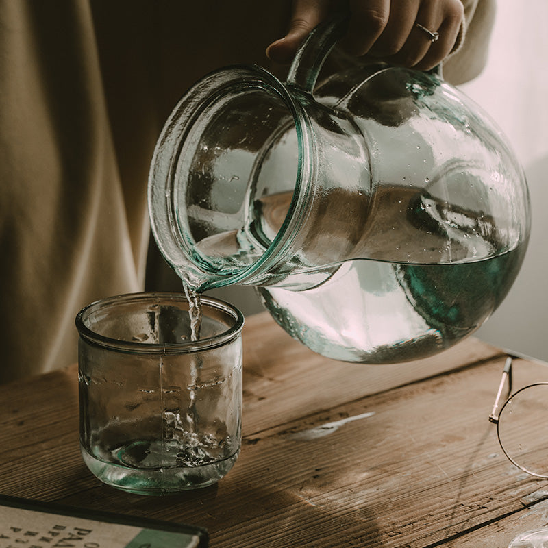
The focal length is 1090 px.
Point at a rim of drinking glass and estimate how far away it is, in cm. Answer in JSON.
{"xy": [153, 345], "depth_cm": 49.2}
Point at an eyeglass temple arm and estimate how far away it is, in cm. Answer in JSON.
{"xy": [501, 387], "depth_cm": 61.4}
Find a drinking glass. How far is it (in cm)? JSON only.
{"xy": [159, 392], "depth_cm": 50.6}
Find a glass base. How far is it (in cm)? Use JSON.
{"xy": [158, 475], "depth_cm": 50.9}
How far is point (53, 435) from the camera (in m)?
0.57
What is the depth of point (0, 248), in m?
0.71
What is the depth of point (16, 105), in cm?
69.6
